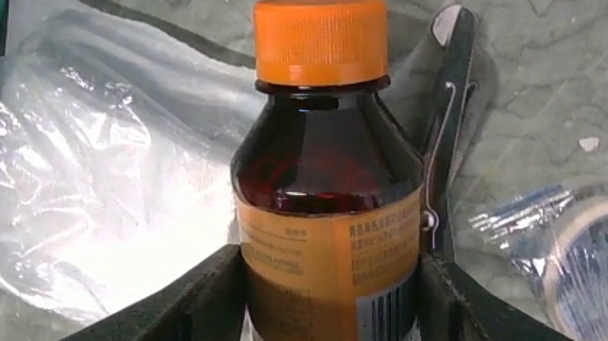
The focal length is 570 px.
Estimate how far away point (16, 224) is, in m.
0.175
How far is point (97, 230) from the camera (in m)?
0.171
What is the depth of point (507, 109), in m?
0.143
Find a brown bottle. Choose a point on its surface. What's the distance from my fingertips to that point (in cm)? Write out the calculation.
Where the fingertips would meet: at (342, 252), depth ≈ 14.9 cm
Brown bottle: at (324, 169), depth ≈ 11.3 cm
Ahead = object depth - fingertip depth = 11.3 - 14.9 = -3.6 cm
Right of the fingertips ≈ -0.3 cm
Down from the fingertips ≈ -2.0 cm
Distance = sqrt(ahead^2 + right^2 + down^2) = sqrt((-3.6)^2 + (-0.3)^2 + (-2.0)^2) = 4.1 cm
